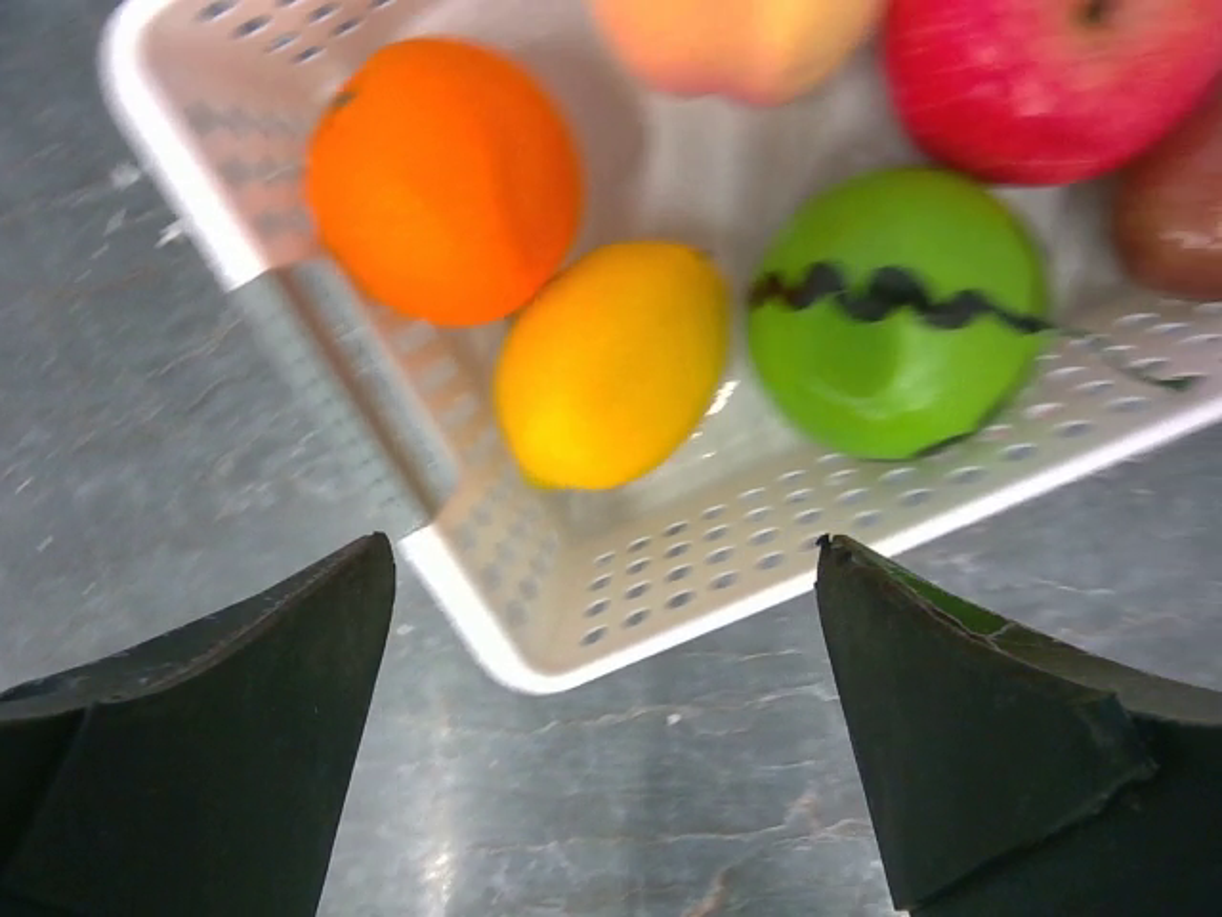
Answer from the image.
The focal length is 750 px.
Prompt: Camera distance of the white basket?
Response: ~23cm

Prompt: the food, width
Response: ~7cm

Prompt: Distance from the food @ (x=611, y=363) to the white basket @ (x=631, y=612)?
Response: ~8cm

